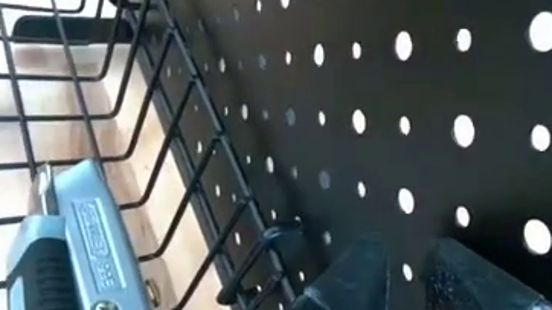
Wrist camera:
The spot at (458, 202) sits 10.2 cm from the camera.
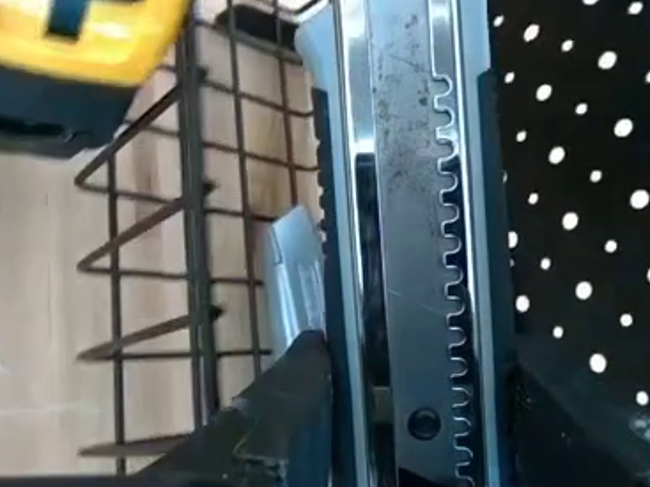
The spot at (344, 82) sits 9.2 cm from the camera.
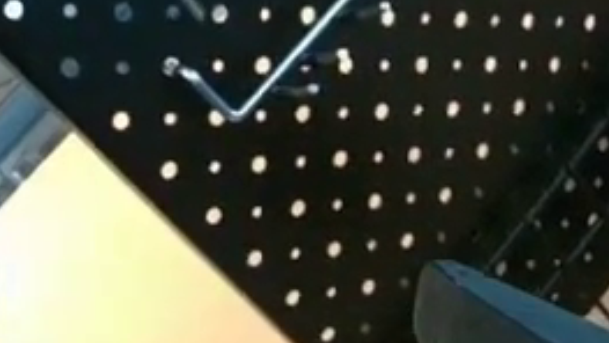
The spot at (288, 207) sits 28.7 cm from the camera.
